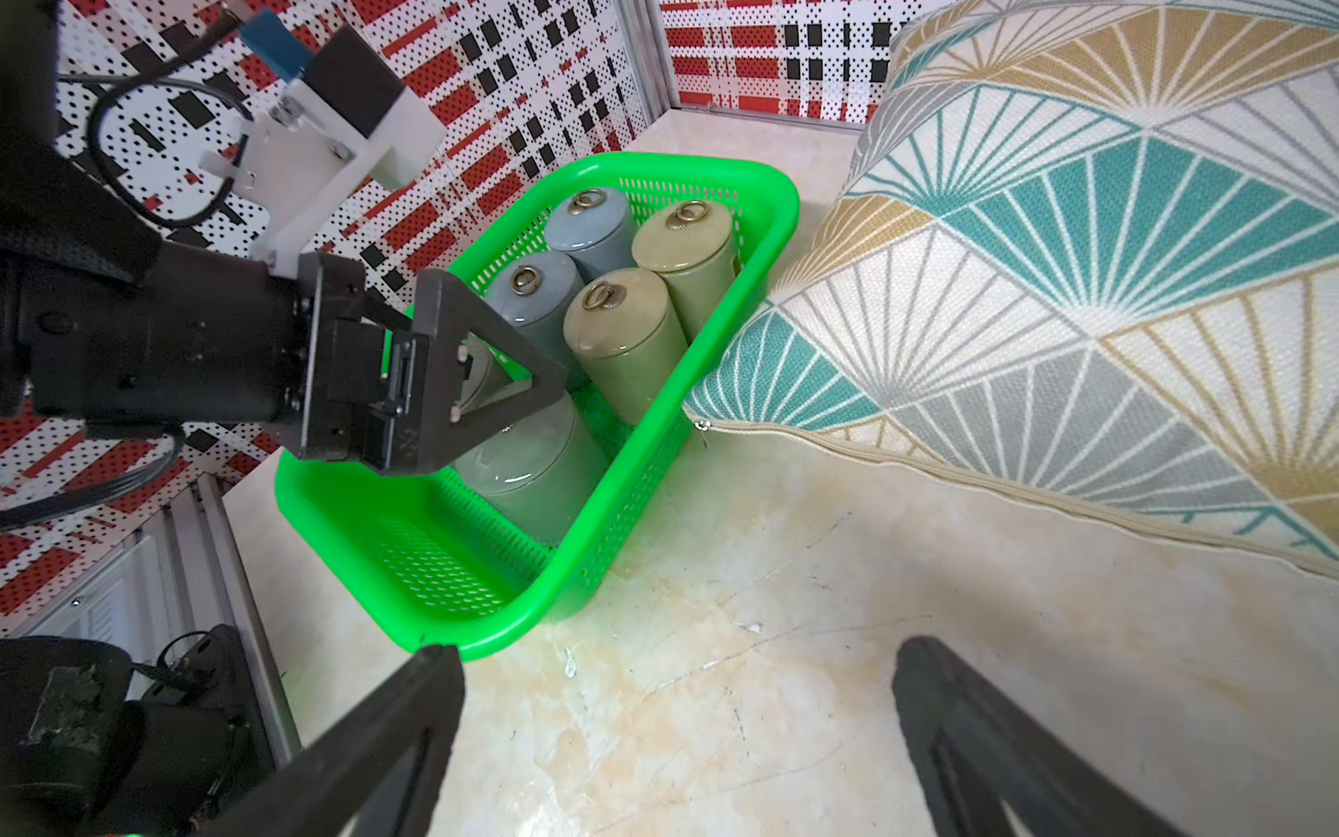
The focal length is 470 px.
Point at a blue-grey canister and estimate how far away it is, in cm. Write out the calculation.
Position in the image: (593, 228)
Opposite edges: (549, 249), (633, 219)
Apparent size = √((633 − 549)² + (249 − 219)²) = 89 px
True size ≈ 7.5 cm
Depth = focal length × true size ÷ apparent size = 470 × 7.5 ÷ 89 = 39.6 cm
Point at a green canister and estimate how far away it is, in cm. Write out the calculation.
Position in the image: (537, 469)
Opposite edges: (495, 508), (598, 446)
Apparent size = √((598 − 495)² + (508 − 446)²) = 120 px
True size ≈ 7.2 cm
Depth = focal length × true size ÷ apparent size = 470 × 7.2 ÷ 120 = 28.2 cm
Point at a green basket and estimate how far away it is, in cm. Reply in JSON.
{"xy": [443, 570], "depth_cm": 31.0}
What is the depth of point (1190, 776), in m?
0.199
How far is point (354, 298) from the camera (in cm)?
16.6
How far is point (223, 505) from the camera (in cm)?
47.2
